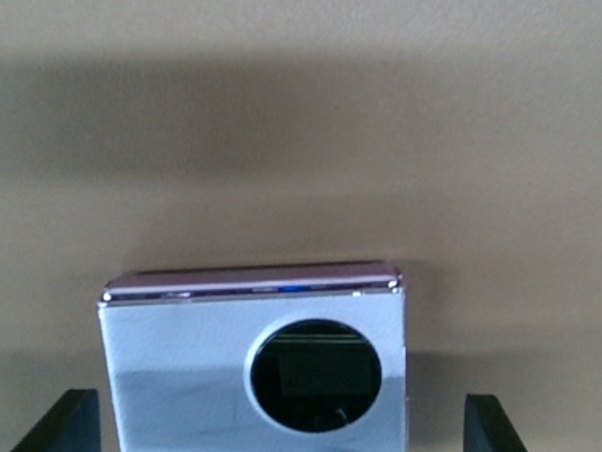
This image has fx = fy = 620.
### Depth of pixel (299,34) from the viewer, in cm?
13.7 cm.

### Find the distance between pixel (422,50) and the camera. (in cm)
Close to 13.8 cm.

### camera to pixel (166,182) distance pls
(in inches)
I'd say 5.9 in.

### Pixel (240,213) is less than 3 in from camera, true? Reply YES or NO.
NO

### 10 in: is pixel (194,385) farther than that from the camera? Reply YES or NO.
NO

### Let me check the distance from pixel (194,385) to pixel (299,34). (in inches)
About 3.4 in, straight-line.

